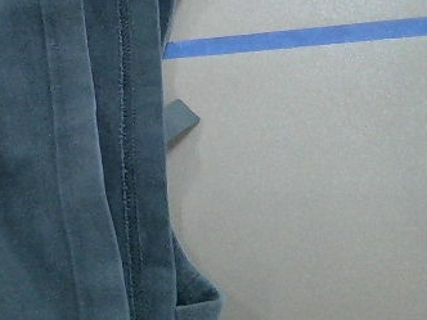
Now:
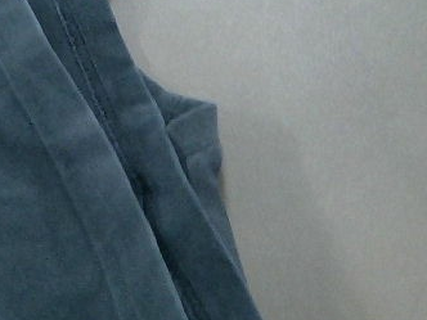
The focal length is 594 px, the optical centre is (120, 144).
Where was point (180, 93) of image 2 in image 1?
[199, 269]
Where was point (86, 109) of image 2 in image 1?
[117, 260]
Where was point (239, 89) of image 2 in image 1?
[249, 284]
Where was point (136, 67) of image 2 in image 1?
[171, 230]
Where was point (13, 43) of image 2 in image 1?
[76, 176]
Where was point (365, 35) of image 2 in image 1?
[368, 280]
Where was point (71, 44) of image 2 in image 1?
[123, 191]
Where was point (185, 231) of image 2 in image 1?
out of view
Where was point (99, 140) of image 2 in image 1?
[119, 294]
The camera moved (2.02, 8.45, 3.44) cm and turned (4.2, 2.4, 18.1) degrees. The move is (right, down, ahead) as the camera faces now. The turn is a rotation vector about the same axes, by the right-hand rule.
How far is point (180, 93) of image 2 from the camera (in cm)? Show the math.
Match in image 1: (199, 269)
Lens distortion: small
Without the rotation = (199, 269) rotated by (-4.2, -2.4, -18.1) degrees = (217, 286)
Shift in y = 286 − 93 = 193 px
Pixels from centre = 286 − 144 = 142 px
Depth = (focal length × move down − pixels from centre × move ahead) ÷ shift = (594 × 8.45 − 142 × 3.44) ÷ 193 = (5019.3 − 488.48) ÷ 193 = 4530.82 ÷ 193 = 23.5 cm
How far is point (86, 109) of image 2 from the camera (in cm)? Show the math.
Match in image 1: (117, 260)
Lens distortion: small
Without the rotation = (117, 260) rotated by (-4.2, -2.4, -18.1) degrees = (136, 304)
Shift in y = 304 − 109 = 195 px
Pixels from centre = 304 − 144 = 160 px
Depth = (focal length × move down − pixels from centre × move ahead) ÷ shift = (594 × 8.45 − 160 × 3.44) ÷ 195 = (5019.3 − 550.4) ÷ 195 = 4468.9 ÷ 195 = 22.9 cm
